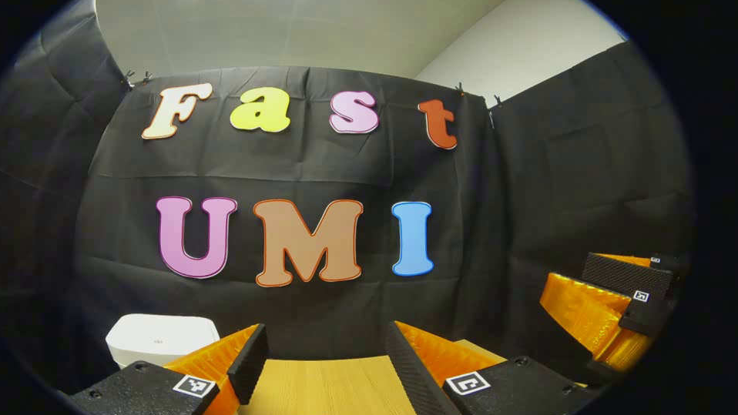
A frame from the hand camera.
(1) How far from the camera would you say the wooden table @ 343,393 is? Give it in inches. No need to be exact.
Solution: 19 inches
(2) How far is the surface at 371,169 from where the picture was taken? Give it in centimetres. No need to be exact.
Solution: 79 centimetres
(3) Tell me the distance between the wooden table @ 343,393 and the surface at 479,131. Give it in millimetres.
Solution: 1132 millimetres
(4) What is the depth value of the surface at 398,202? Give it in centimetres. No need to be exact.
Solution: 81 centimetres
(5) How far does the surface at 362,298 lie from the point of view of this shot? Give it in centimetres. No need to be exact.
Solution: 72 centimetres
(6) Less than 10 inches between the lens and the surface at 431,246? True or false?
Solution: False
